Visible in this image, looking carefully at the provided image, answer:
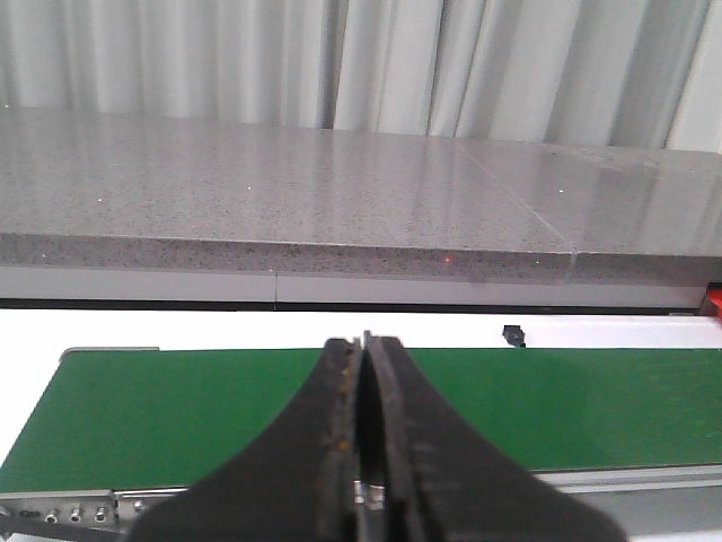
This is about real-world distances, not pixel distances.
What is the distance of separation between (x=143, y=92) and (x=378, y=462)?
123.6 centimetres

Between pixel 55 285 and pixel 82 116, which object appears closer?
pixel 55 285

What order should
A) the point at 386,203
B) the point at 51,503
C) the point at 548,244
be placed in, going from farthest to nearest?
the point at 386,203 → the point at 548,244 → the point at 51,503

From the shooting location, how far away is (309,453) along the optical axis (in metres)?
0.072

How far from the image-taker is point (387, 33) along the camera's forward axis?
1.155 meters

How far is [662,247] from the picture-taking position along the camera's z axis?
746mm

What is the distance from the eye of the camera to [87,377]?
1.469 feet

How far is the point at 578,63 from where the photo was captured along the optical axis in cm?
126.0

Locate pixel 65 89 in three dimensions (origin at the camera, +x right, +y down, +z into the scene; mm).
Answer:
(-624, -329, 1175)

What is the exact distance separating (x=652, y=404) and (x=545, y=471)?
0.143 metres

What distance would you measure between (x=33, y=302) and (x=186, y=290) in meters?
0.177

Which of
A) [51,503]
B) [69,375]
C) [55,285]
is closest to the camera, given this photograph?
[51,503]

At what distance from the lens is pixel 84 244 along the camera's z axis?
0.627m

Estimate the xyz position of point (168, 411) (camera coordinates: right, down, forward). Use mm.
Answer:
(-146, 125, 421)

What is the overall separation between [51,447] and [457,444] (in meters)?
0.394

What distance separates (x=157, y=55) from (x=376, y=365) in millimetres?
1200

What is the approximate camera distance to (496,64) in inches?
48.46

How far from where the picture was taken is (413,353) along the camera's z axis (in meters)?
0.515

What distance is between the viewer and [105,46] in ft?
3.672

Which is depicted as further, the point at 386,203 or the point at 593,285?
the point at 386,203

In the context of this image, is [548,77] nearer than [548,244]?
No

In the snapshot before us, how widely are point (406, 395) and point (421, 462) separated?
2.1 cm

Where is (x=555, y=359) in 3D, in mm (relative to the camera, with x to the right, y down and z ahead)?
(184, 108, 527)
